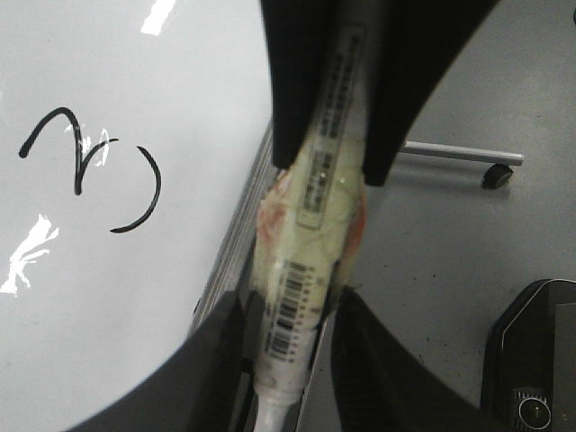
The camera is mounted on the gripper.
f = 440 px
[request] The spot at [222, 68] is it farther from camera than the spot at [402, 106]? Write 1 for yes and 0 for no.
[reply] 1
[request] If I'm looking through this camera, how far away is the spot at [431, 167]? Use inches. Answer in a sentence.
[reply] It's about 46.9 inches away.
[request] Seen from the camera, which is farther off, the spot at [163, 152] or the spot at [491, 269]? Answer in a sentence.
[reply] The spot at [491, 269] is further away.
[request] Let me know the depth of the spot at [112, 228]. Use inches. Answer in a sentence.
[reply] That's 9.4 inches.
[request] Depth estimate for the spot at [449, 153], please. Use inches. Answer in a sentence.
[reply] It's 45.3 inches away.
